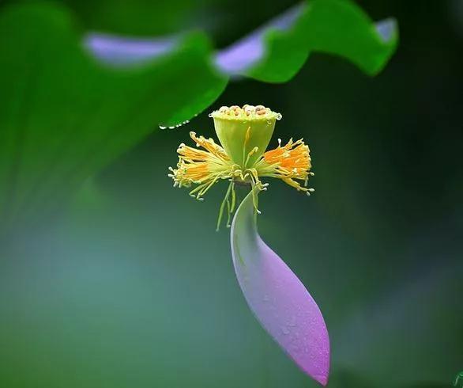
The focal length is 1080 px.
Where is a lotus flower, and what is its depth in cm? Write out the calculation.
Pixel: (245, 240)
Edge pixels: (223, 107), (321, 382)
Span in the image = √((321 − 223)² + (382 − 107)²) = 292 px
Physical span ≈ 13.5 cm
Distance from the camera = focal length × physical span ÷ span in the image = 1080 × 13.5 ÷ 292 = 49.9 cm
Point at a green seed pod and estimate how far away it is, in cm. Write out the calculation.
Pixel: (245, 131)
Edge pixels: (227, 153), (264, 107)
Span in the image = √((264 − 227)² + (153 − 107)²) = 59 px
Physical span ≈ 2.8 cm
Distance from the camera = focal length × physical span ÷ span in the image = 1080 × 2.8 ÷ 59 = 51.3 cm
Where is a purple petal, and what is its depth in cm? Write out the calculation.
Pixel: (280, 298)
Edge pixels: (235, 214), (325, 383)
Span in the image = √((325 − 235)² + (383 − 214)²) = 191 px
Physical span ≈ 8.7 cm
Distance from the camera = focal length × physical span ÷ span in the image = 1080 × 8.7 ÷ 191 = 49.2 cm
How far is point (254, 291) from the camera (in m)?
0.484
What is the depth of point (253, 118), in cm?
50.1
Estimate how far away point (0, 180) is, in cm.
33.6
